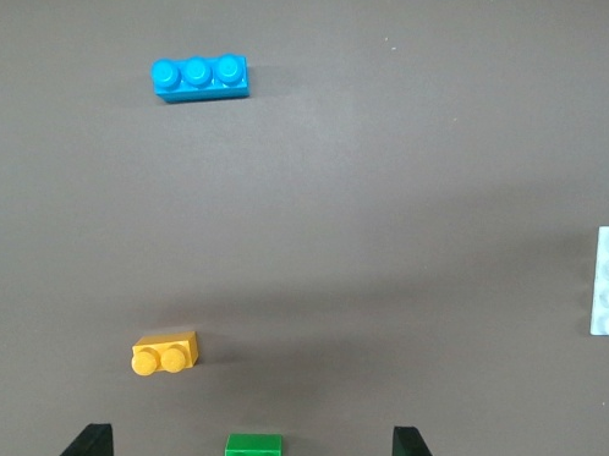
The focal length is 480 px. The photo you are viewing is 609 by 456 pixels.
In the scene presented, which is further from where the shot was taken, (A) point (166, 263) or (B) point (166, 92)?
(A) point (166, 263)

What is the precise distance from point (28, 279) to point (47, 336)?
2.75 inches

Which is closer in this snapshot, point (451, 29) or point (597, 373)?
point (451, 29)

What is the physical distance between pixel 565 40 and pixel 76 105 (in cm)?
53.7

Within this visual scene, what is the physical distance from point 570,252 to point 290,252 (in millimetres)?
322

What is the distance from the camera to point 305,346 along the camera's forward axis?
0.545 meters

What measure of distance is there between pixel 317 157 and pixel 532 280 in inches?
11.25

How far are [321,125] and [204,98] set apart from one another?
0.425ft

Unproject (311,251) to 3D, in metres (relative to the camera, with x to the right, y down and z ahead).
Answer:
(0.007, 0.027, 0.538)

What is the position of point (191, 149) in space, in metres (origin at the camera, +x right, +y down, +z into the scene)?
(-0.125, -0.086, 0.525)

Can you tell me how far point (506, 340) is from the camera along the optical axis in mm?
556

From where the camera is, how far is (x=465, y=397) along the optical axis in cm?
55.8

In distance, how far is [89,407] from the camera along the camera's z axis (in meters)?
0.538

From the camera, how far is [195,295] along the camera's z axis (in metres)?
0.535

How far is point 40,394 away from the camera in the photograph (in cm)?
53.4

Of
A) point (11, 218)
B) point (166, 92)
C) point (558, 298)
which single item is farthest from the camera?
point (558, 298)

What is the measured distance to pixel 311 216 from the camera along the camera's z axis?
535 mm

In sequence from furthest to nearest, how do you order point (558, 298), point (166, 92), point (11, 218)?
1. point (558, 298)
2. point (11, 218)
3. point (166, 92)

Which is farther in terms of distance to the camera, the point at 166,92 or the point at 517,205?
the point at 517,205

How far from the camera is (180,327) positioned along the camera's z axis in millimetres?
537

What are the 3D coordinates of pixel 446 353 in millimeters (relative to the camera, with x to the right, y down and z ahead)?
(167, 148, 553)

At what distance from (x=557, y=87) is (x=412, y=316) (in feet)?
0.976

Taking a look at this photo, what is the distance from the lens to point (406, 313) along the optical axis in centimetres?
54.7
